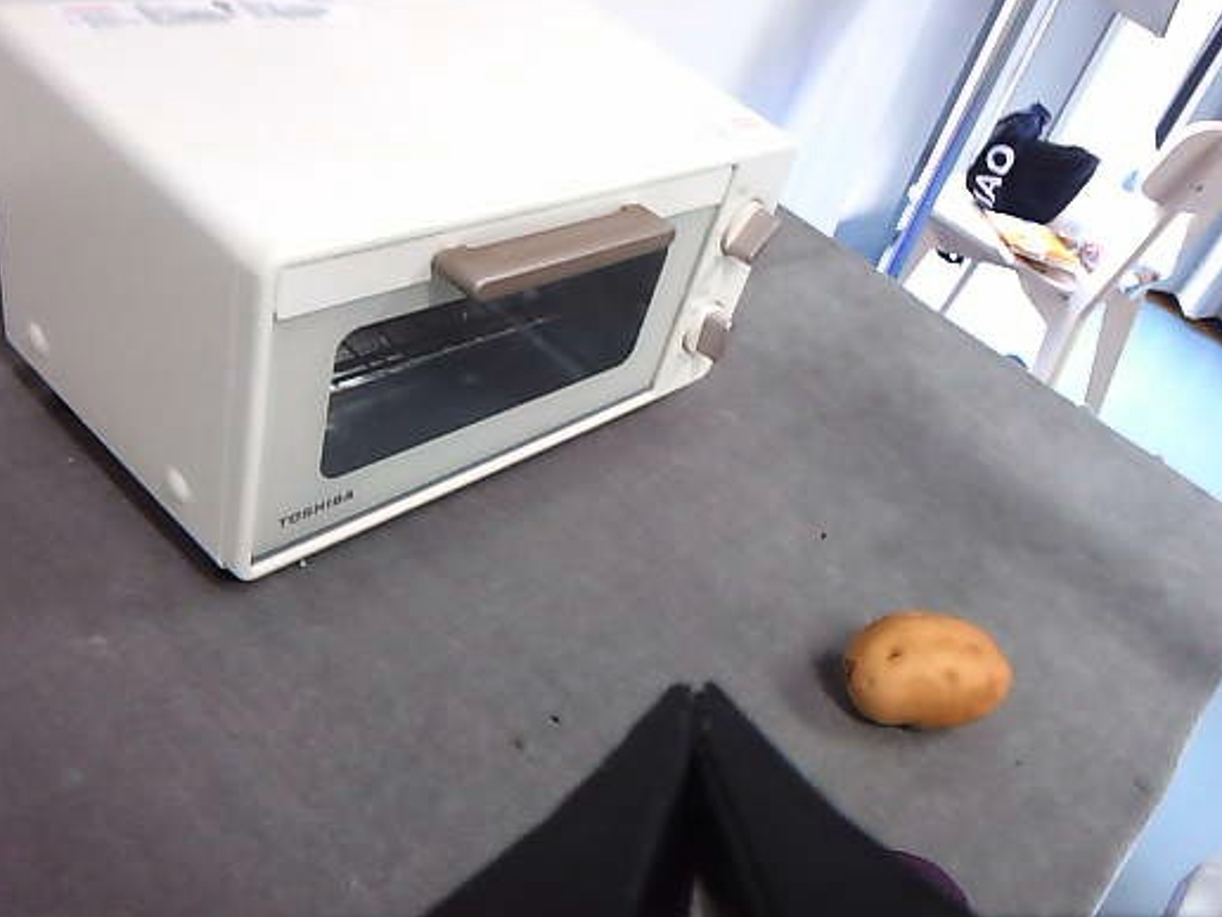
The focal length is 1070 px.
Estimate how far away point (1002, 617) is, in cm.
70.0
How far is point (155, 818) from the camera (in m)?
0.436
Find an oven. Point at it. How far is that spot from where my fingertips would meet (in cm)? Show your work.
Where the fingertips would meet: pixel (701, 762), depth ~ 12.3 cm
Oven: pixel (394, 240), depth ~ 43.0 cm
Forward = object depth - fingertip depth = 43.0 - 12.3 = 30.7 cm
Right of the fingertips ~ -12.0 cm
Down from the fingertips ~ -13.5 cm
Distance = sqrt(forward**2 + right**2 + down**2) = sqrt(30.7**2 + (-12.0)**2 + (-13.5)**2) = 35.6 cm
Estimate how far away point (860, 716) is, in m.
0.596
